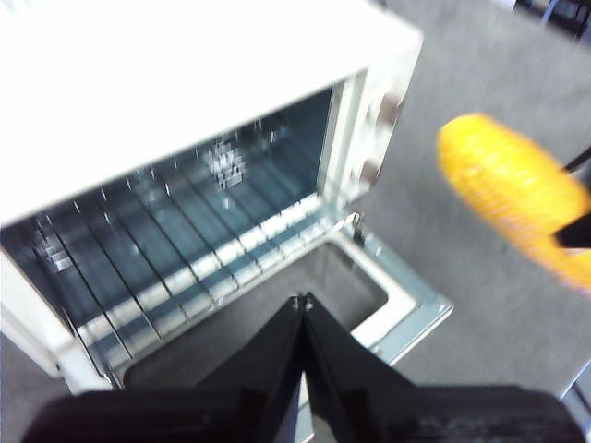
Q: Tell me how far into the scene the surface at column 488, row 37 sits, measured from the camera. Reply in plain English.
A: The depth of the surface at column 488, row 37 is 78 cm.
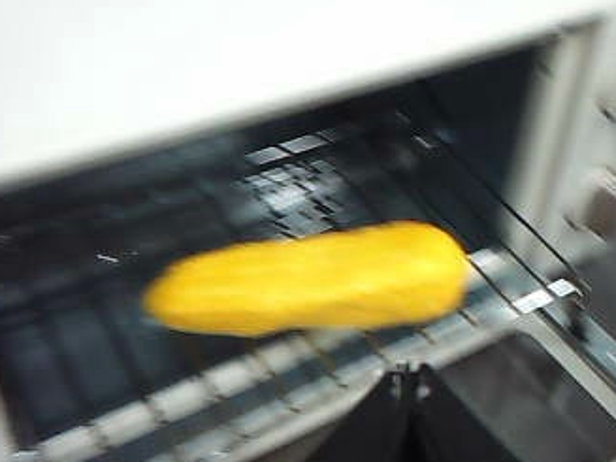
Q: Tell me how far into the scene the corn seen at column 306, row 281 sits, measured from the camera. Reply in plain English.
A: The depth of the corn seen at column 306, row 281 is 36 cm.
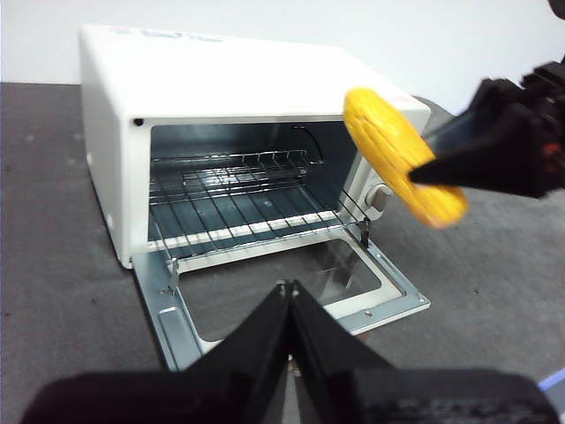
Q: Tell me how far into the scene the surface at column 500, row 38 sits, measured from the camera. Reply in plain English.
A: The depth of the surface at column 500, row 38 is 120 cm.
